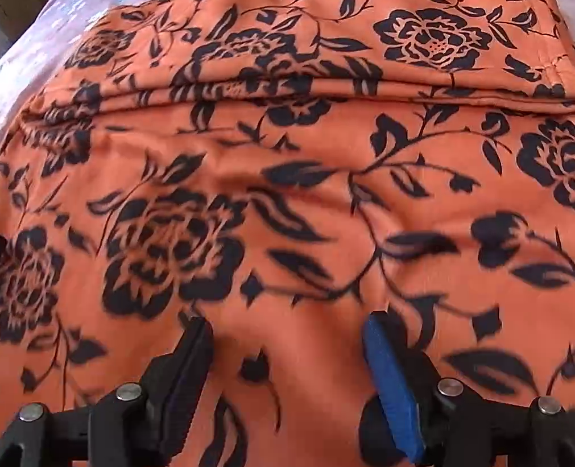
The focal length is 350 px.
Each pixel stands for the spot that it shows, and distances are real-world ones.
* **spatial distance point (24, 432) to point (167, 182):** 12.8 cm
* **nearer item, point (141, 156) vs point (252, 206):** point (252, 206)
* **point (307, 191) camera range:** 14.4 cm
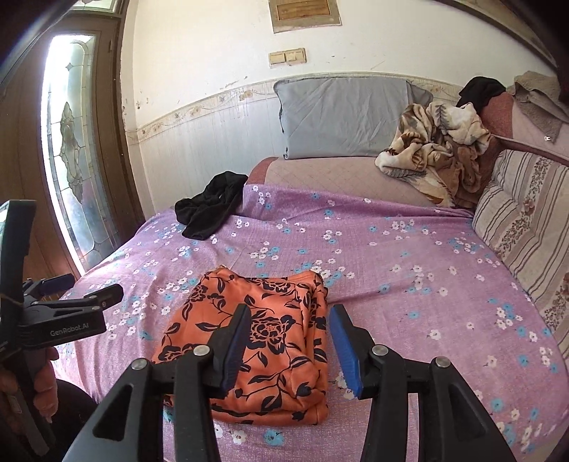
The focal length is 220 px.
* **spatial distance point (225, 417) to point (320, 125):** 88.2 cm
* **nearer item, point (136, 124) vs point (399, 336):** point (399, 336)
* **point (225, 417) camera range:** 18.5 cm
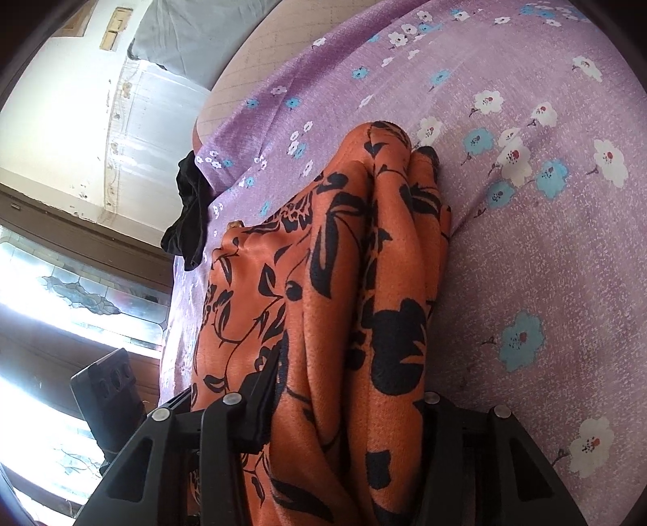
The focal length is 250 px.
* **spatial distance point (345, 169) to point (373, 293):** 5.9 cm
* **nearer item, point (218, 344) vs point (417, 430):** point (417, 430)
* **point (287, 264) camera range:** 14.3 cm
